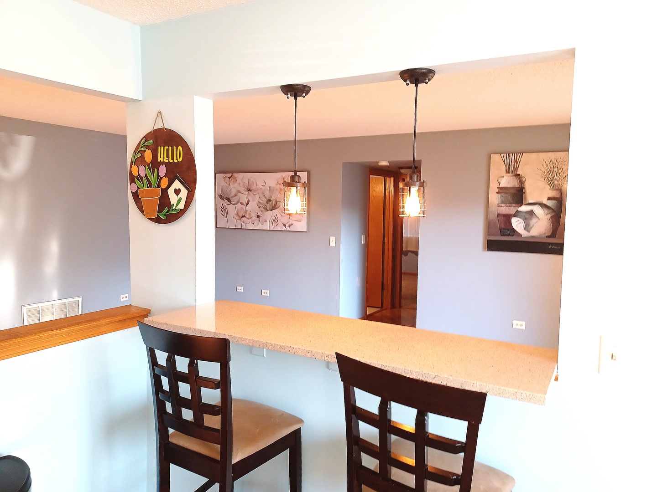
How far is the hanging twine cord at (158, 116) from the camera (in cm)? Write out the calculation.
Edges: (160, 110), (163, 129)
Actual span ≈ 9.5 cm
Apparent span = √((163 - 160)² + (129 - 110)²) = 19 px
Focal length ≈ 470 px
Distance = focal length · actual span / apparent span = 470 · 9.5 / 19 = 235.0 cm
